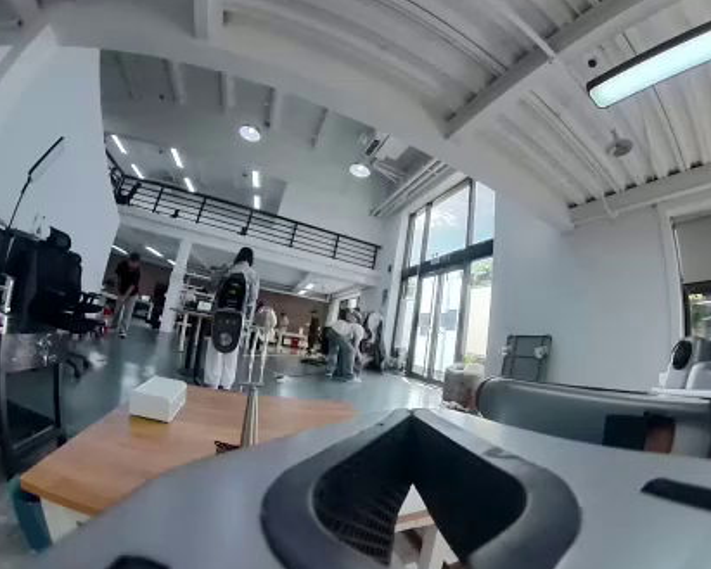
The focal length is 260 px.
Checking: how far is pixel (647, 270) from my camera right now? Measure in feet. A rough figure will do. Reply in plain English. -> Seen from the camera, pixel (647, 270) lies at a depth of 5 feet.
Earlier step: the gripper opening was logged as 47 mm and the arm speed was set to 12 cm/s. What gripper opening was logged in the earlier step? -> 47 mm
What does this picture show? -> It shows a wide-angle view of a large, bright indoor space with a high ceiling, a railed upper level, tall glass doors and several people in the background, with a wooden table and grey equipment up close.
Depth reading at the lamp @ (248, 412)? Measure in feet. A rough figure will do. Reply in plain English. -> The z-distance from the camera to the lamp @ (248, 412) is 2 feet.
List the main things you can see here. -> Wooden table, white box, office chair, people, black railing, glass doors, ceiling lights, grey equipment
Which is more close to camera, pixel (412, 303) or pixel (544, 225)? Reply in plain English. -> Between pixel (544, 225) and pixel (412, 303), the nearer to the camera turns out to be pixel (544, 225).
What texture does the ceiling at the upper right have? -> It has a ridged, corrugated surface running between the beams.
